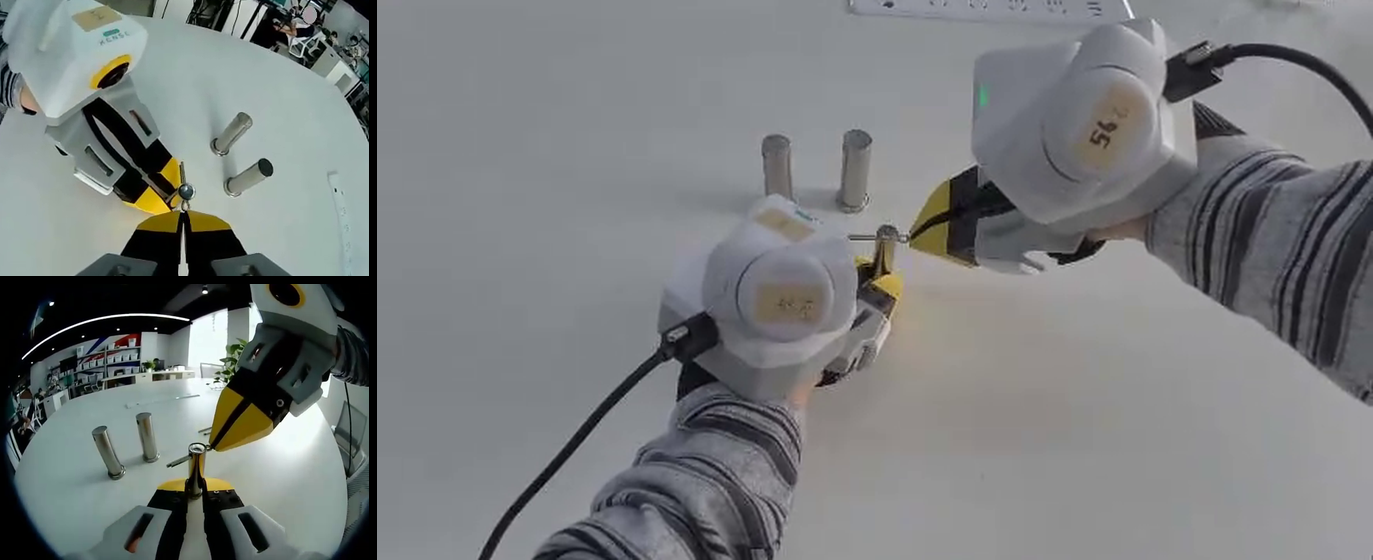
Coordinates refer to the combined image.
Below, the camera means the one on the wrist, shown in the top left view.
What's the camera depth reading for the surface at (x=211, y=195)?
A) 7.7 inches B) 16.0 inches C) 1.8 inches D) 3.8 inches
A
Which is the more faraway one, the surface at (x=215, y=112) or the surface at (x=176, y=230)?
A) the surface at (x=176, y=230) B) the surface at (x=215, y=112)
B
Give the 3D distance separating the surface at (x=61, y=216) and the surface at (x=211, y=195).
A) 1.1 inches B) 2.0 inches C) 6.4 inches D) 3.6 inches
C
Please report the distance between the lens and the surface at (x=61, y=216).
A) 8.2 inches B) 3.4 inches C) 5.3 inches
C
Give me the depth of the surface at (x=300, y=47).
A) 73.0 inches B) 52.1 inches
A
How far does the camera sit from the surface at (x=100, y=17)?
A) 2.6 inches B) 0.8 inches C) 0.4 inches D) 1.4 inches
A
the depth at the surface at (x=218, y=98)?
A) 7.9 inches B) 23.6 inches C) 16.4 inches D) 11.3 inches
D
